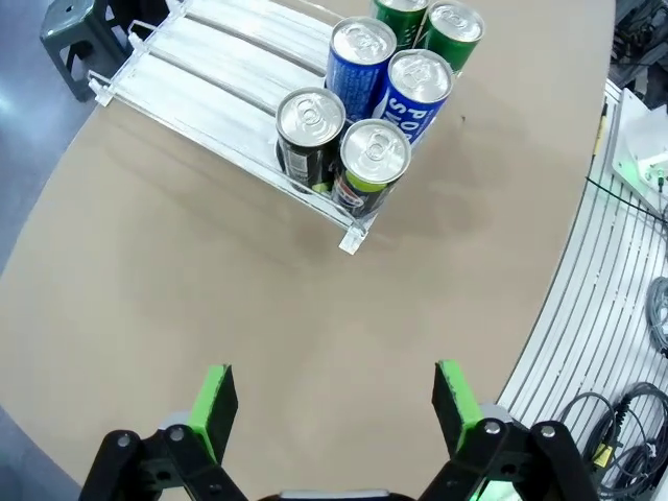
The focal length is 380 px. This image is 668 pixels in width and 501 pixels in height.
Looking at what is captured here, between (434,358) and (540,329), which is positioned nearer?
(434,358)

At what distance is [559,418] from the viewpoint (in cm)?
50.3

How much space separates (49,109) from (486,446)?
6.485ft

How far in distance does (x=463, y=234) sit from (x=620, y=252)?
16.44 inches

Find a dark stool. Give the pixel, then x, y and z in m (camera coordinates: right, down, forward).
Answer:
(88,31), at (-0.908, -0.812, 0.983)

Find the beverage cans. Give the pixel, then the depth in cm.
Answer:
(371, 157), 26.7 cm

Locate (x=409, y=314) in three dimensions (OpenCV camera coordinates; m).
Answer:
(0.076, 0.063, 0.379)

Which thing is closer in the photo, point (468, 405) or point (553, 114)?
point (468, 405)

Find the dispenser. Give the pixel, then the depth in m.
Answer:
(198,68), 0.395 m

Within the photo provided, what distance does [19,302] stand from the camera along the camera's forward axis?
1.134 feet

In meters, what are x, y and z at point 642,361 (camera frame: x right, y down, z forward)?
(0.592, 0.209, 0.529)

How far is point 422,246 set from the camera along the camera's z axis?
1.277 ft

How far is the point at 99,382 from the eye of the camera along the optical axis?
13.52 inches

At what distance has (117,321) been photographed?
1.164ft

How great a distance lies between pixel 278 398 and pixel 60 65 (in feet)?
5.10

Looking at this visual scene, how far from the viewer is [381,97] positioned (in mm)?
289

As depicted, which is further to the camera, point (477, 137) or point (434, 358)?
point (477, 137)

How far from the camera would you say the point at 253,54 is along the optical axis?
40.1cm

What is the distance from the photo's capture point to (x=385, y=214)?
391 millimetres

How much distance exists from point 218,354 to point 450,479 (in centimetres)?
32.2

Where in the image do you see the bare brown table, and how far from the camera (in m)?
[188,304], 0.364 m
